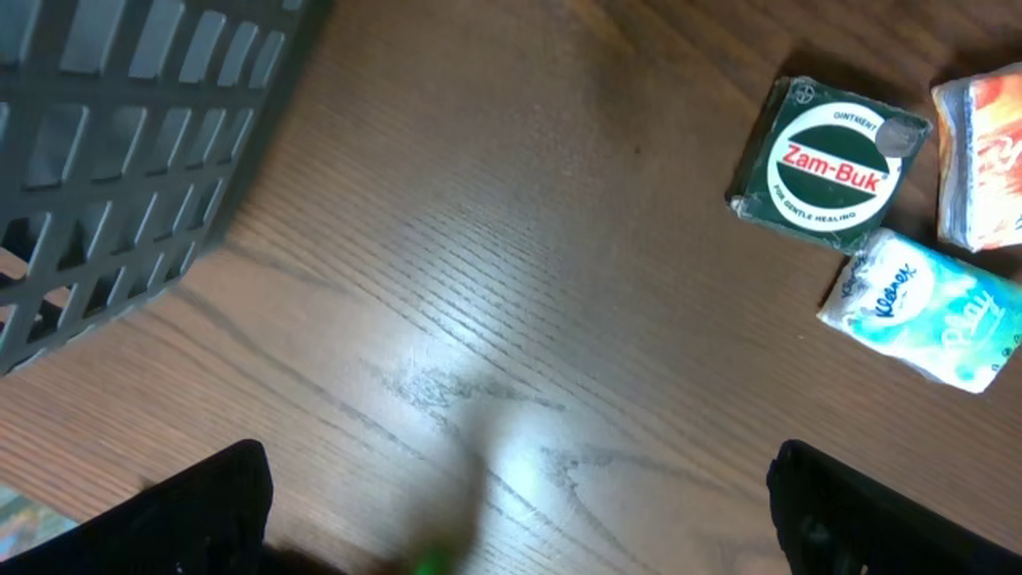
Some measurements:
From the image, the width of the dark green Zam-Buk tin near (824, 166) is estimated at 65 mm.
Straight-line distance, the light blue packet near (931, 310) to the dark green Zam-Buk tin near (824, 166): 82 mm.
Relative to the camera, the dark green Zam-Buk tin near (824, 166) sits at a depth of 228 mm.
